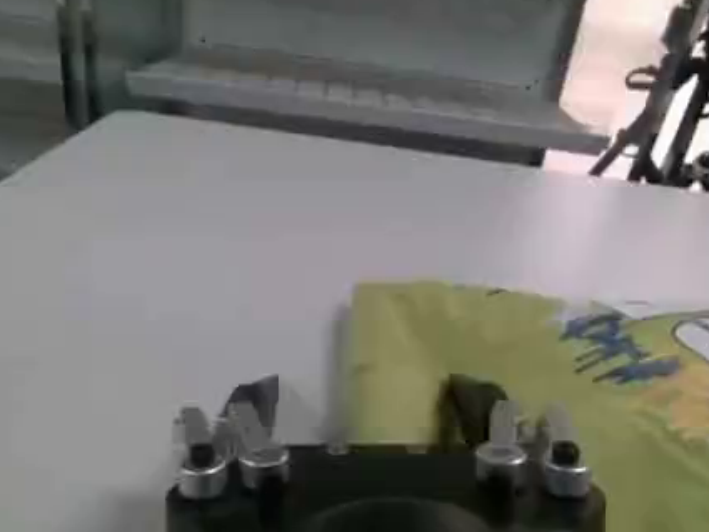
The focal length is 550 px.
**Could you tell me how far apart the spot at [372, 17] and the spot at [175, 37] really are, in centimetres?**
45.7 cm.

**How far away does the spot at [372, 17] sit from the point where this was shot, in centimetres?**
126.8 cm.

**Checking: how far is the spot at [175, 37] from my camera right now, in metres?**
1.246 m.

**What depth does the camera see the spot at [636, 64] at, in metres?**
1.360 m.

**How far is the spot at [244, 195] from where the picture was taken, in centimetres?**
40.3 cm.

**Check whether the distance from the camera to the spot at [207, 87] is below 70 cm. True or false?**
False.

